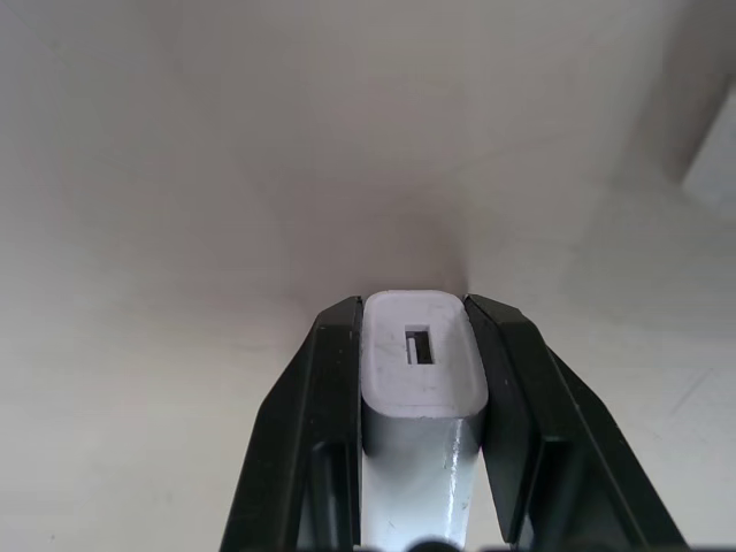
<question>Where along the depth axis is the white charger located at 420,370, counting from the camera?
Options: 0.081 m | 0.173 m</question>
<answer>0.081 m</answer>
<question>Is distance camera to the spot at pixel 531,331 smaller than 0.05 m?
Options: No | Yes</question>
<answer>No</answer>
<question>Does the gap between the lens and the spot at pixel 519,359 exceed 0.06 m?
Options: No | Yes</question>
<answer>Yes</answer>
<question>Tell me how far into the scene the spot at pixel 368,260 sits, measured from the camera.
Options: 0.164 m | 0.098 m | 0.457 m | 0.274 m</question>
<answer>0.098 m</answer>
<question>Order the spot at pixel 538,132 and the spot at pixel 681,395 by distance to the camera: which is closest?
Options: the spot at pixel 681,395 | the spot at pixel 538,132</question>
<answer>the spot at pixel 538,132</answer>
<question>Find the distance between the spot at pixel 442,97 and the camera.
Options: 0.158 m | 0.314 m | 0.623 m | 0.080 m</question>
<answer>0.080 m</answer>
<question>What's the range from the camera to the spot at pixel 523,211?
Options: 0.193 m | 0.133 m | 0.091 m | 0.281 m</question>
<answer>0.091 m</answer>
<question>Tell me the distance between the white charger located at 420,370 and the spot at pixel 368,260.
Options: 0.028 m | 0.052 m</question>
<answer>0.028 m</answer>
